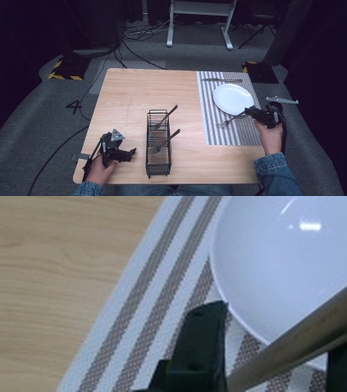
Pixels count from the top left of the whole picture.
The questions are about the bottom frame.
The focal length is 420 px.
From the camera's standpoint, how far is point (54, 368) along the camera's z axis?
0.918ft

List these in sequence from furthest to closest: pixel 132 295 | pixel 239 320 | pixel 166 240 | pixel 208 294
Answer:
pixel 166 240, pixel 132 295, pixel 208 294, pixel 239 320

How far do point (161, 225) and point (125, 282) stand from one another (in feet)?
0.182

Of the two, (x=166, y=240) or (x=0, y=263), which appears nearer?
(x=166, y=240)

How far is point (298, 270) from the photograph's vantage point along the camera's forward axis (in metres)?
0.255

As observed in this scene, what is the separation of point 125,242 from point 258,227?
10.5 centimetres

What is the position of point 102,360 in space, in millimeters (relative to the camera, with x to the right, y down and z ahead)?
(-44, 42, 271)

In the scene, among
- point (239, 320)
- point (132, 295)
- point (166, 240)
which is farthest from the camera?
point (166, 240)

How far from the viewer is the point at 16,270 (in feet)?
1.147

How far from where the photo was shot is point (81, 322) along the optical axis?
295mm

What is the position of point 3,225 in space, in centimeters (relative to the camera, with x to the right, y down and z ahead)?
(-14.5, -5.9, 39.1)

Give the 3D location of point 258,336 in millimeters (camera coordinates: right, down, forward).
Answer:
(46, 23, 219)

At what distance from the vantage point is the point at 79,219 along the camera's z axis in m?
0.362

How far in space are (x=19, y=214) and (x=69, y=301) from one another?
0.417 feet

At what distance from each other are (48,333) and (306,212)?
0.642 feet

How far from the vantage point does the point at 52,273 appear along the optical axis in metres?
0.334

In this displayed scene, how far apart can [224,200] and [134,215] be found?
74 mm

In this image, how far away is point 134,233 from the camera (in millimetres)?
331

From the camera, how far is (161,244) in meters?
0.314

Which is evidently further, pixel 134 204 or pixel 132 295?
pixel 134 204

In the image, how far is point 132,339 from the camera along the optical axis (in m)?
0.272

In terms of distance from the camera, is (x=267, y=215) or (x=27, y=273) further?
(x=27, y=273)

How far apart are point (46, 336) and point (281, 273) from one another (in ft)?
0.537
